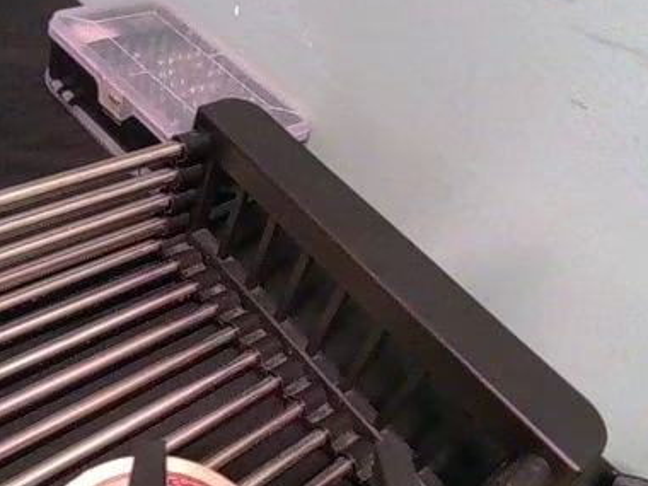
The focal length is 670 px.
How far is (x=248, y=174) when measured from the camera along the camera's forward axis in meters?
0.294

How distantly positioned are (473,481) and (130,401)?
145 millimetres

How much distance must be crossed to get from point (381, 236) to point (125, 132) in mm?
181

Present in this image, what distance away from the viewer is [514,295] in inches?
13.83

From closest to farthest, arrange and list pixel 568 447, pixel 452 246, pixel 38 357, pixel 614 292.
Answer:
pixel 568 447, pixel 38 357, pixel 614 292, pixel 452 246

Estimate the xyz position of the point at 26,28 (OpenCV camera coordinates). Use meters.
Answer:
(-0.216, -0.157, 0.470)

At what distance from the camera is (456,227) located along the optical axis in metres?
0.361

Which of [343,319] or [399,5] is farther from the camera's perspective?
[399,5]

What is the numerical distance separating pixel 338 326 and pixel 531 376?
0.082 meters

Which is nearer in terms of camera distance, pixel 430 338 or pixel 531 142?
pixel 430 338

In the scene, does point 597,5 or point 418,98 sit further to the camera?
point 418,98

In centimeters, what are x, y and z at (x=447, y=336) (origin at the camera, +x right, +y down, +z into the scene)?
(4.5, 3.5, 25.2)

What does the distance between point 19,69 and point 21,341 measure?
228mm

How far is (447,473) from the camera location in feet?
0.902

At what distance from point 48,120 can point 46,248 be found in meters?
0.153

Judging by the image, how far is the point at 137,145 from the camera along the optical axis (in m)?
0.380

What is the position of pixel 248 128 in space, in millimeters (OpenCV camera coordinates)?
(-35, -52, 305)

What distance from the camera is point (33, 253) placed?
281 mm

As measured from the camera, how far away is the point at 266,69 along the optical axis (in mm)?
412

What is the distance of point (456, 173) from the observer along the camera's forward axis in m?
0.349

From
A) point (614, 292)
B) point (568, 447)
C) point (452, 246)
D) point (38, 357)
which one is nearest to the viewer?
point (568, 447)

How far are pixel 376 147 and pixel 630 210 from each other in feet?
0.437

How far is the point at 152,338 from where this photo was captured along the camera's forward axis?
0.299 m
